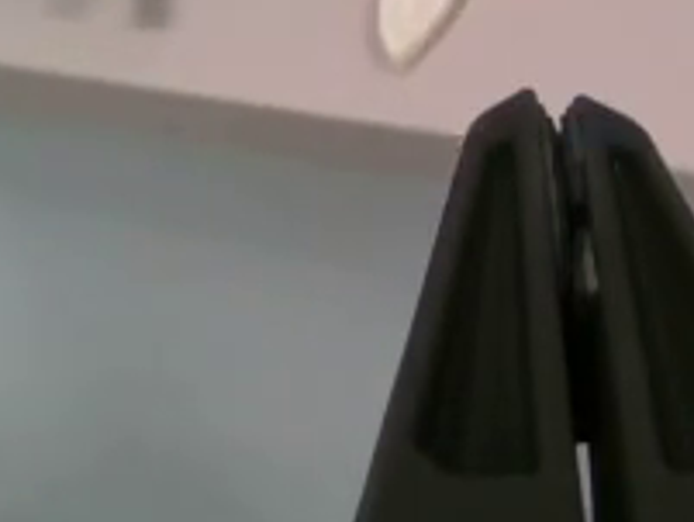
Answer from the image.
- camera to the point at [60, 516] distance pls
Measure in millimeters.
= 598
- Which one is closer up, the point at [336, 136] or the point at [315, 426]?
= point at [336, 136]
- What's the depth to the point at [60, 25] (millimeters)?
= 354
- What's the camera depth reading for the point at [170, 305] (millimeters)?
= 438
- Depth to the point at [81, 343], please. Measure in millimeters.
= 477
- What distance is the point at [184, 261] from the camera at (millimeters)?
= 416
